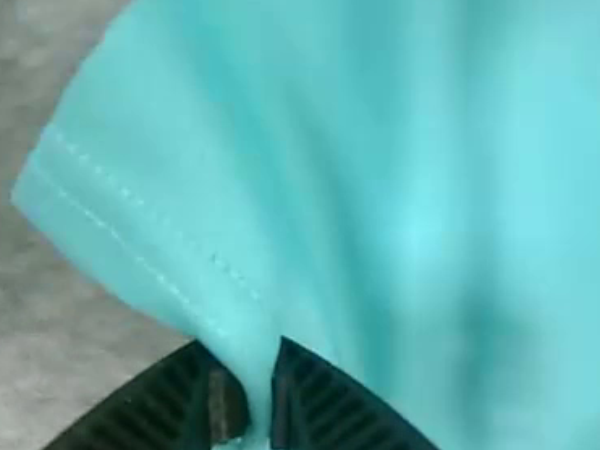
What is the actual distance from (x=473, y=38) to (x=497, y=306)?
0.053 metres

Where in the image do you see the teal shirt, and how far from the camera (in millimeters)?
(495, 167), 129 millimeters

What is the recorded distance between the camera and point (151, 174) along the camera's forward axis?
0.428 feet

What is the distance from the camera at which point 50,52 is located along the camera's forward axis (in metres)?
0.132

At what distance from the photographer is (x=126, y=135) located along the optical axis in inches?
5.07

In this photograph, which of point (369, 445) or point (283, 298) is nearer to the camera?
point (369, 445)

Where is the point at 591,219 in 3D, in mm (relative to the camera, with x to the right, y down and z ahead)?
(53, -1, 133)

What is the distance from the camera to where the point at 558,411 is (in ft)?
0.501

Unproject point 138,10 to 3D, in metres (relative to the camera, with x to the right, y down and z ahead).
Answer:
(-0.027, -0.036, 0.123)

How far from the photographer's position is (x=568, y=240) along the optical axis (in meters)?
0.135

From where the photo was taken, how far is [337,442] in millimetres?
103

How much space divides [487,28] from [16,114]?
87 millimetres

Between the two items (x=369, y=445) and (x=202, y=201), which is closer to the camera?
(x=369, y=445)

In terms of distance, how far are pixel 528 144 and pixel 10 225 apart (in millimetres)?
103

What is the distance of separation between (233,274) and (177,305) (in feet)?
0.039

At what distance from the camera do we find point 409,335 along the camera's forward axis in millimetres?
146

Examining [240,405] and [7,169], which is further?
[7,169]

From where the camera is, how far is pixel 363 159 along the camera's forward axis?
0.129 meters
